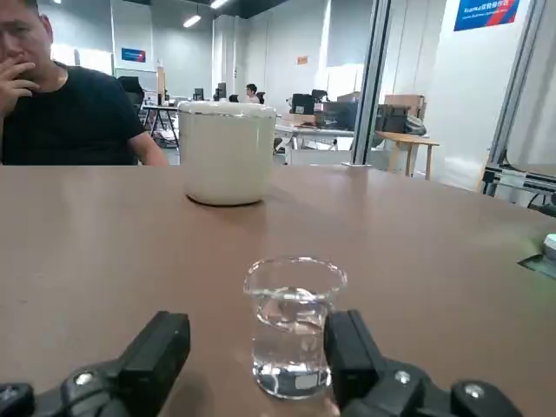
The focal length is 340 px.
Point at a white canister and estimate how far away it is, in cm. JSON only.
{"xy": [227, 138], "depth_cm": 43.5}
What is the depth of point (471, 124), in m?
3.42
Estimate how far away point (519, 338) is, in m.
0.23
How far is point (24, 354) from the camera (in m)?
0.18
